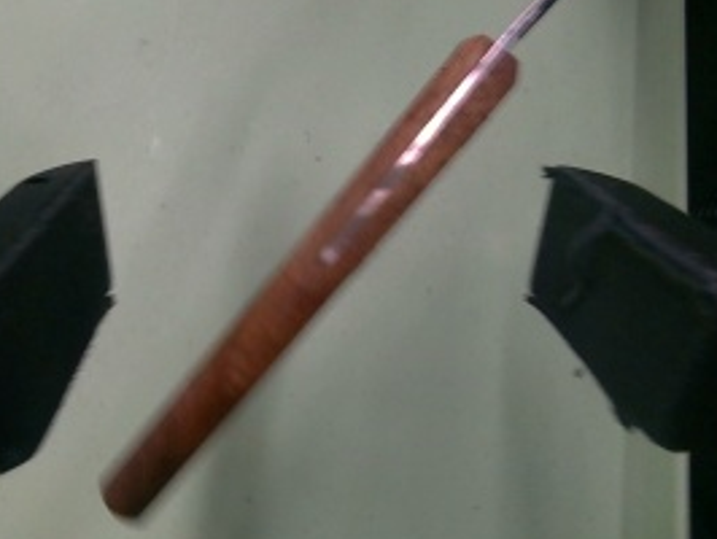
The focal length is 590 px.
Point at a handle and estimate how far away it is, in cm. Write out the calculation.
Location: (319, 265)
Edges: (119, 514), (500, 48)
Apparent span = √((500 - 119)² + (514 - 48)²) = 602 px
Actual span ≈ 9.9 cm
Depth = focal length × actual span / apparent span = 590 × 9.9 / 602 = 9.7 cm
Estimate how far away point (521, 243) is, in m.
0.18
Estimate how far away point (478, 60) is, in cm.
8.9
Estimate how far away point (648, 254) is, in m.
0.07
